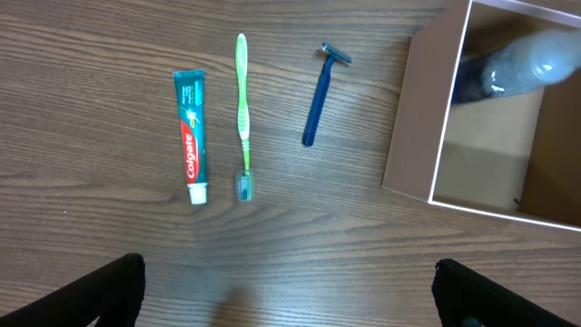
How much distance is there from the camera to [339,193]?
1.150ft

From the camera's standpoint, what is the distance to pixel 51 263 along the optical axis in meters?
0.32

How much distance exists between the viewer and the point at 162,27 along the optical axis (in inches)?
12.74

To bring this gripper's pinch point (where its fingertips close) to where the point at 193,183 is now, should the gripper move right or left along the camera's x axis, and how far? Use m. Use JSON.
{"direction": "left", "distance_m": 0.103}

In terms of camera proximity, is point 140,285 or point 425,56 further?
point 425,56

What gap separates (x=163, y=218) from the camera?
0.33 meters

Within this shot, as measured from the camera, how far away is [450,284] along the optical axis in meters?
0.09

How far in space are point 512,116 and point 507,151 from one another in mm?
44

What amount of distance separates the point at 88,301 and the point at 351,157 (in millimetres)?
308

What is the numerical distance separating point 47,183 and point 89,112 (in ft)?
0.30

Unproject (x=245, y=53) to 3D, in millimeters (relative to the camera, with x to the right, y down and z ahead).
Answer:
(-52, -124, 328)

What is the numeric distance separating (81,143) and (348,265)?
0.33 metres

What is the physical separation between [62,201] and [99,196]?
40 millimetres

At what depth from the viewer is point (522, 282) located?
379mm

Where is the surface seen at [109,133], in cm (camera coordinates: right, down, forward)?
(-20.1, -3.3, 32.3)

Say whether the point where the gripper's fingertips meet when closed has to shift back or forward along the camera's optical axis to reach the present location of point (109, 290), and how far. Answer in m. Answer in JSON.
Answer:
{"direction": "back", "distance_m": 0.019}

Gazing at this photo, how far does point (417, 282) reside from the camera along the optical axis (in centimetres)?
36.5

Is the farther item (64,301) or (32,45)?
(32,45)

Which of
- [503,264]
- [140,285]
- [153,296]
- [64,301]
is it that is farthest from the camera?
[503,264]

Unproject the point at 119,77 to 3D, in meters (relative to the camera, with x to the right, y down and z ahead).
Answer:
(-0.189, -0.095, 0.321)

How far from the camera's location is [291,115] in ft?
1.12

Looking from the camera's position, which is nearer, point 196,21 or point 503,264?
point 196,21

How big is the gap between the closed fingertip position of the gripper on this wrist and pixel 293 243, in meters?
0.26

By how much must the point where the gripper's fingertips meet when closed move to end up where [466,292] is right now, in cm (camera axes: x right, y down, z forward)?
(4.8, 0.1, -1.7)

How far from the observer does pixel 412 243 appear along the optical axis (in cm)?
36.2

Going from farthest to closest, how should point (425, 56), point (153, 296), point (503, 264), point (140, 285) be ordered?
1. point (503, 264)
2. point (153, 296)
3. point (425, 56)
4. point (140, 285)

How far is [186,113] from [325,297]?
26.7cm
